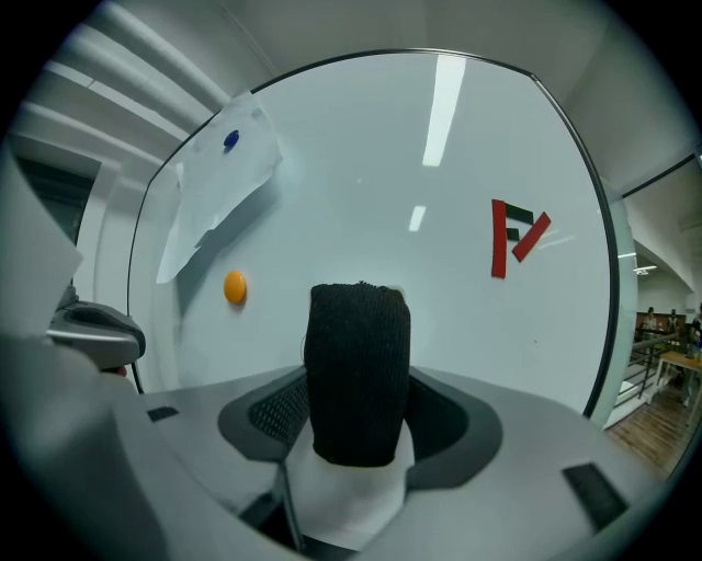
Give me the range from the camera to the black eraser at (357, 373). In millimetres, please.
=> 73 mm, roughly.
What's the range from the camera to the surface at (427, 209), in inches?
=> Maybe 4.1 in.
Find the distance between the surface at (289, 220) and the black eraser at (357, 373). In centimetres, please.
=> Around 12.4 cm.
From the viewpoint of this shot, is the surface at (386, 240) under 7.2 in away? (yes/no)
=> yes
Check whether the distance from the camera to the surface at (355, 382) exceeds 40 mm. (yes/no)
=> yes
